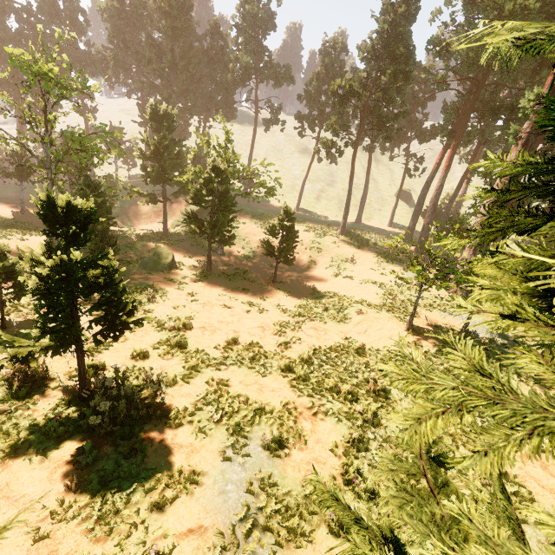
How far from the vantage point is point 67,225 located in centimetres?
729

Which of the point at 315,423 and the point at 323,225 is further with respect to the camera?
the point at 323,225

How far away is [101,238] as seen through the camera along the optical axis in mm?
17844

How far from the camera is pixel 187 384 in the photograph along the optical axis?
32.2 ft

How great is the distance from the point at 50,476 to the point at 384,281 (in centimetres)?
2219

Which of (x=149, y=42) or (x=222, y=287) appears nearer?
(x=222, y=287)

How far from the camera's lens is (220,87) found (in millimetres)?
42094

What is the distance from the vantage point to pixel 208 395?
916cm

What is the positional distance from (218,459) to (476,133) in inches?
1572

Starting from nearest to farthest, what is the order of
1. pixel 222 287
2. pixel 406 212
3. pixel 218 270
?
pixel 222 287 < pixel 218 270 < pixel 406 212

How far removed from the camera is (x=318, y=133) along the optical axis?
4294 cm

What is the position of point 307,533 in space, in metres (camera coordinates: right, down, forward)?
(0.63, 5.41, 5.86)

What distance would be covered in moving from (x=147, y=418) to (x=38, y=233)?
2594cm

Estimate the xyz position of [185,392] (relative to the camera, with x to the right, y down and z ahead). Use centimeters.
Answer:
(-314, 390, 942)

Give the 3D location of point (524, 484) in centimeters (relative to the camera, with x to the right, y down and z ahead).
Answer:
(614, 515, 691)

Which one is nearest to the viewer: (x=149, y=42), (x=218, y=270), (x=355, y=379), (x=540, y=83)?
(x=355, y=379)

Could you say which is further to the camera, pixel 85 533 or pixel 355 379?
pixel 355 379

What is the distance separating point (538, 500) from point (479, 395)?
8905 millimetres

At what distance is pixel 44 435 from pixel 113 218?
16.3 meters

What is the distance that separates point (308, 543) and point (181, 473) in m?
3.23

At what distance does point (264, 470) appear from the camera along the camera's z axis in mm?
7094

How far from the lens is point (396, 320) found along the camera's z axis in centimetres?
1602

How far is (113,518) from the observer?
5660 mm
